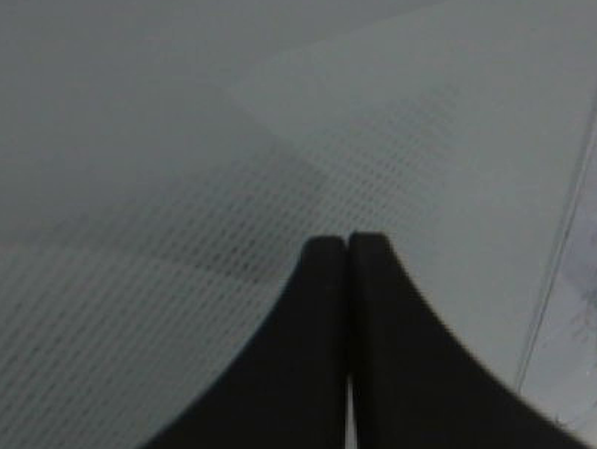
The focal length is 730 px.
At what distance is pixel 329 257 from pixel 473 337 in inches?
3.01

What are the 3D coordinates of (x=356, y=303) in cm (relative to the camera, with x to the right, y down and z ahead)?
(0.8, 1.0, 9.9)

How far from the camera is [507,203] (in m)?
0.151

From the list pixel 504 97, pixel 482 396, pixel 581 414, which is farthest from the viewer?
pixel 581 414

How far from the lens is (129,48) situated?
0.289 feet

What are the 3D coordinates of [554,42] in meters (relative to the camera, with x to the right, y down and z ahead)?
(0.047, -0.033, 0.129)

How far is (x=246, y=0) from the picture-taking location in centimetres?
9.3

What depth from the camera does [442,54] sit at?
0.382ft

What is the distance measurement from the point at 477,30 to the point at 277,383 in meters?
0.069

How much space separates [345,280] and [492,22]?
0.051 m

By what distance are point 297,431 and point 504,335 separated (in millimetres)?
123

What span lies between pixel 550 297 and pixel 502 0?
9.2cm

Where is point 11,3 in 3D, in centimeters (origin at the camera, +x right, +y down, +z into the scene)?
(-3.1, -2.4, 7.9)

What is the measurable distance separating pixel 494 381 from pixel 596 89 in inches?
3.45

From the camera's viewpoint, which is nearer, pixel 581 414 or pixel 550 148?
pixel 550 148

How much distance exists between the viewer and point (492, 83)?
0.417 ft

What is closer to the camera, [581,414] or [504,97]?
[504,97]

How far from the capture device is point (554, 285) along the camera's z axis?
18.1 centimetres

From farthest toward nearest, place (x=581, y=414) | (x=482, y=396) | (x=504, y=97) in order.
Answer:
(x=581, y=414) > (x=504, y=97) > (x=482, y=396)

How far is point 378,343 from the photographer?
0.286 feet

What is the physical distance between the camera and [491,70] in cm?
12.5

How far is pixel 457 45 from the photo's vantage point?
11.7 centimetres
